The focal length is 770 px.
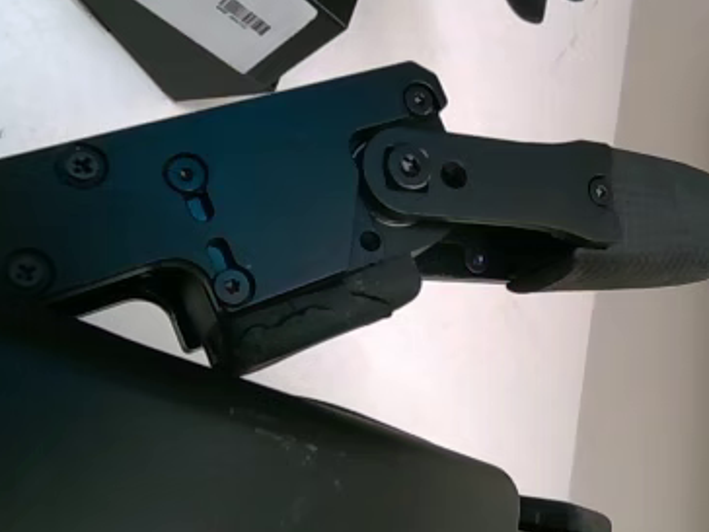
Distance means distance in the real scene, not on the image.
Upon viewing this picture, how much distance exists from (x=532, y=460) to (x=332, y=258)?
461mm

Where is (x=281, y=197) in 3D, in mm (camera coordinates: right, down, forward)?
(-8, -7, 85)

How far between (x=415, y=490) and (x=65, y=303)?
0.039m

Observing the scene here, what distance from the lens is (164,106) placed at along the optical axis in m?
0.233

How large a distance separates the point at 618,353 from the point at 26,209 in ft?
2.241

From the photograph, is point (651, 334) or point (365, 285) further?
point (651, 334)

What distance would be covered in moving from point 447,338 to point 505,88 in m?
0.167

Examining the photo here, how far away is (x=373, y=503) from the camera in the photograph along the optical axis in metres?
0.076

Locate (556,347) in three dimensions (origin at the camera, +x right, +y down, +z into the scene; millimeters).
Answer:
(149, 61, 553)

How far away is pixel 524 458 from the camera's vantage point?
1.618 ft

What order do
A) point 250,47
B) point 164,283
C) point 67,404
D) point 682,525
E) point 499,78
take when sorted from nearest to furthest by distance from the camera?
point 67,404, point 164,283, point 250,47, point 499,78, point 682,525

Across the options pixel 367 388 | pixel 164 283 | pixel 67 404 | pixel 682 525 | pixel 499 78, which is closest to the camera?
pixel 67 404

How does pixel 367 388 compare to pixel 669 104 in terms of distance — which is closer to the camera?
pixel 367 388

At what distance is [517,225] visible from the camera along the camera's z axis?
9.4 centimetres

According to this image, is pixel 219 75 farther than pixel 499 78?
No

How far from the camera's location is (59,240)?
0.076 metres

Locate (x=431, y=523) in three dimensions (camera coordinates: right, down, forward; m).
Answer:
(0.008, 0.028, 0.082)

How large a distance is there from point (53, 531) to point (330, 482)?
0.96 inches

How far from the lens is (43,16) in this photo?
0.200 metres

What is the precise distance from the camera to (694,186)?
0.351 feet

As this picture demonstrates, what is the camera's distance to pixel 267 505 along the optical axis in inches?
2.67

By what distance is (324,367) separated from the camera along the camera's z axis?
0.989ft

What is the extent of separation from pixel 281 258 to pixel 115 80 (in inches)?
6.04
